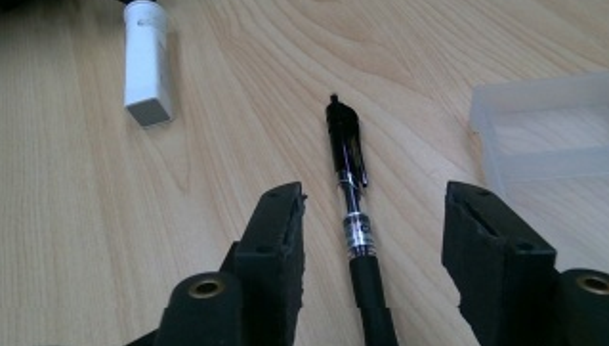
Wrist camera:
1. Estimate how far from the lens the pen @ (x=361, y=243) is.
About 0.164 m
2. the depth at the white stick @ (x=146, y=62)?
About 0.242 m
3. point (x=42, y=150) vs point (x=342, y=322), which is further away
Point (x=42, y=150)
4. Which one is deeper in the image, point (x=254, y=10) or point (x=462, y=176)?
Point (x=254, y=10)
